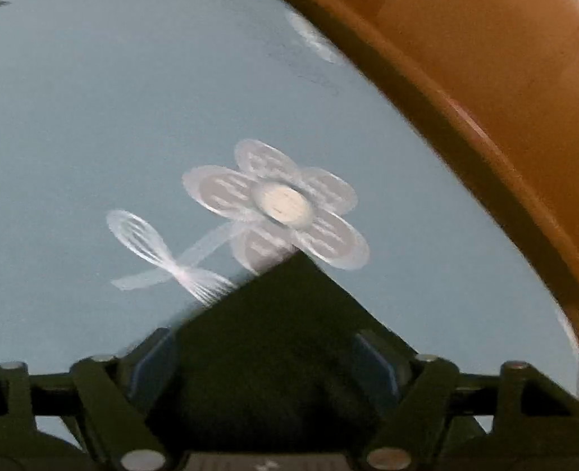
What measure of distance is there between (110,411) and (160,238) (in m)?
0.241

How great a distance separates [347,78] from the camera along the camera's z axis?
22.89 inches

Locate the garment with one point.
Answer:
[270,354]

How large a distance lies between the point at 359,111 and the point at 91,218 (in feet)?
1.265

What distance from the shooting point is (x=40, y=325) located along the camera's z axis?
22.6cm

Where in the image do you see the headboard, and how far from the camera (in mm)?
(523, 45), 458 mm

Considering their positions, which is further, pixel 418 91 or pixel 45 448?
pixel 418 91

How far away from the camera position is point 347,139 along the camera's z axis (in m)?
0.494

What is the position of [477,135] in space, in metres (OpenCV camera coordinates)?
(0.264, -0.139, 0.532)

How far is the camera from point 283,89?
0.492 m

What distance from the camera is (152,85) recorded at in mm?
391

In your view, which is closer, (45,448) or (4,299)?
(45,448)

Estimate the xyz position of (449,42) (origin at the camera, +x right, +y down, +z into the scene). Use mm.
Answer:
(229, -271, 517)

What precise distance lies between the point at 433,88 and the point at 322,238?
0.323 metres

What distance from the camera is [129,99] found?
367 mm

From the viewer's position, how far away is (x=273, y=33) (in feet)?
1.846

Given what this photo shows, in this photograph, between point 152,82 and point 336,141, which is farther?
point 336,141

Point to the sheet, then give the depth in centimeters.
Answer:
[45, 152], 29.2 centimeters

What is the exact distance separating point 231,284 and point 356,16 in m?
0.486

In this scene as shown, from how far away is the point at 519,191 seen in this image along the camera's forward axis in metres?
0.515
